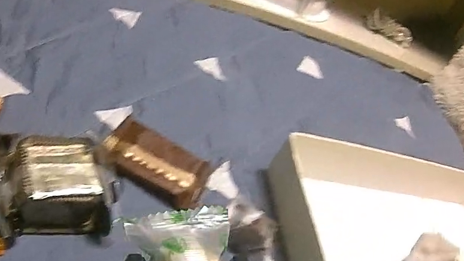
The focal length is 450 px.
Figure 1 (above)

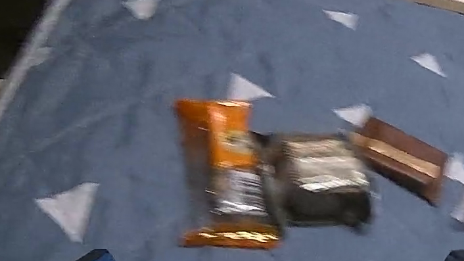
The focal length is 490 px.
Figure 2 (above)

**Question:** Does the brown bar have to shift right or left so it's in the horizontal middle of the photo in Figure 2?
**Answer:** left

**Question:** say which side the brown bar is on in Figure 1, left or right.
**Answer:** left

